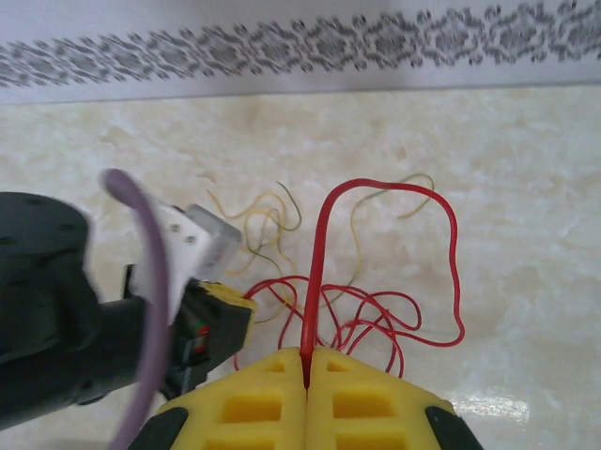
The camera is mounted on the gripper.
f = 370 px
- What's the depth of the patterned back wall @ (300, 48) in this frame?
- 39.0 cm.
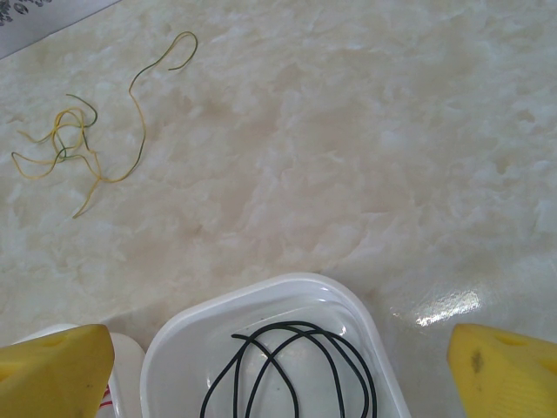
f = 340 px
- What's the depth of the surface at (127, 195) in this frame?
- 35.8 cm.
